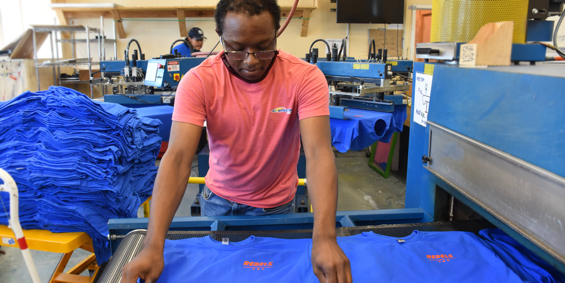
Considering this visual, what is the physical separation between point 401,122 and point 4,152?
284 centimetres

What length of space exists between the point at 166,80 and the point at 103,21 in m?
3.40

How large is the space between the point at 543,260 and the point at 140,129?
1.66 meters

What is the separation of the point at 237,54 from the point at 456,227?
2.72 ft

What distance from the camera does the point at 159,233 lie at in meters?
0.83

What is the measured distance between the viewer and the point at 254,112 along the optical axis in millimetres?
1106

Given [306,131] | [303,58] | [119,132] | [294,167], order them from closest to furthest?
[306,131]
[294,167]
[119,132]
[303,58]

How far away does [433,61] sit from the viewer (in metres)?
1.26

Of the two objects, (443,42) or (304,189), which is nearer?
(443,42)

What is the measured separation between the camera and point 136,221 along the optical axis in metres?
1.20

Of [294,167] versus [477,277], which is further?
[294,167]

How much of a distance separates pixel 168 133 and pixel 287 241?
79.4 inches

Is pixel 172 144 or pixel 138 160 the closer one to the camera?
pixel 172 144

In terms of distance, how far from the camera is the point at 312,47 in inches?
210

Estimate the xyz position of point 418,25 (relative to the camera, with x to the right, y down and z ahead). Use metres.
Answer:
(2.19, -1.87, 5.80)

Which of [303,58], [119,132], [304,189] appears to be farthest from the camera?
[303,58]

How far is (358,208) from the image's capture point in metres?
3.26

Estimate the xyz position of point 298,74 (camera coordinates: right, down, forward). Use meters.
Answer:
(0.05, -0.20, 1.10)

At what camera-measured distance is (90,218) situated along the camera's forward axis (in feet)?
4.65

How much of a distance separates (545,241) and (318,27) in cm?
549

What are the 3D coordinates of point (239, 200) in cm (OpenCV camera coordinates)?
(-15, 20, 124)

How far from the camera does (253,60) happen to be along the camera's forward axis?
3.31 ft

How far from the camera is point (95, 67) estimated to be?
571 centimetres
